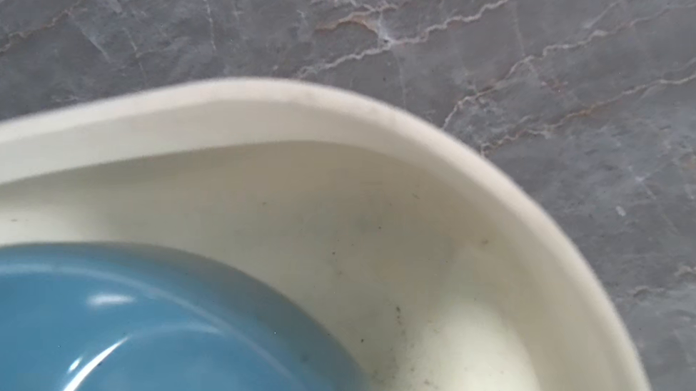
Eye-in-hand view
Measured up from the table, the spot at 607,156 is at 0.0 cm.
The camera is 13.3 cm above the table.
